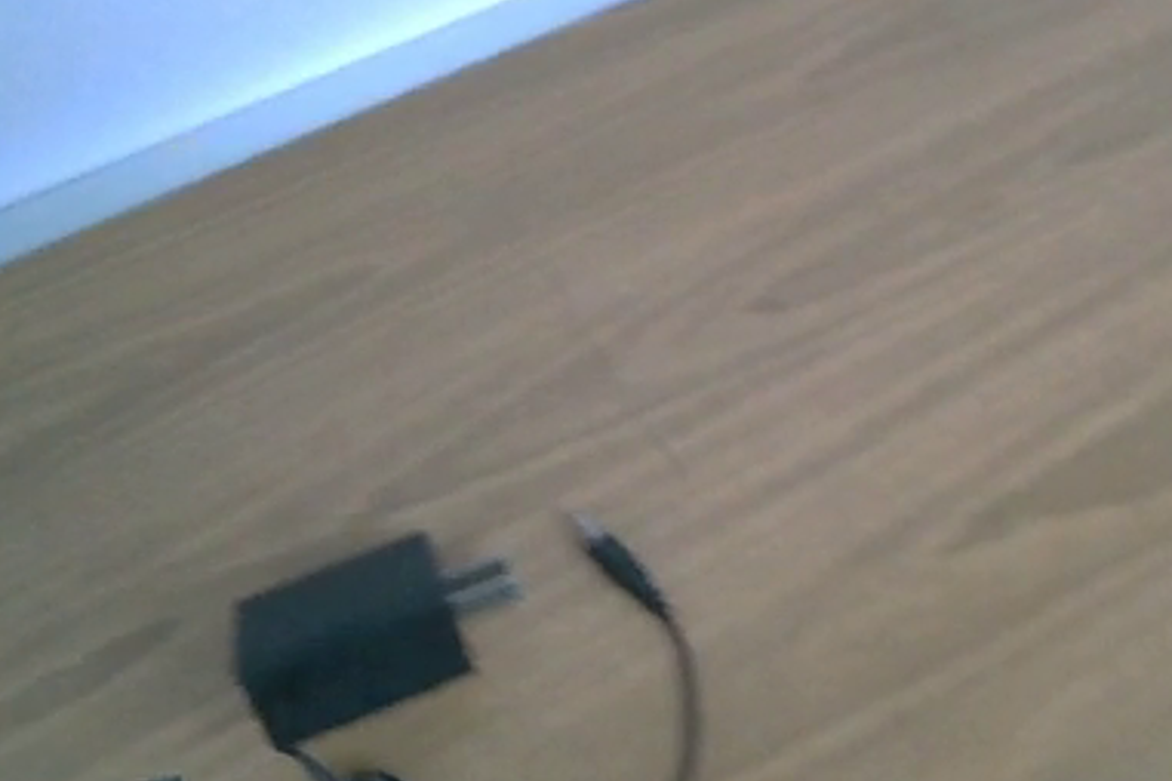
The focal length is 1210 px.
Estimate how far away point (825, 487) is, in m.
0.333
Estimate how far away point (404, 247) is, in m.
0.361
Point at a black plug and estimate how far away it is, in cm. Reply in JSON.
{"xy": [352, 641], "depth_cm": 26.9}
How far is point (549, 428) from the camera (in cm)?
33.7
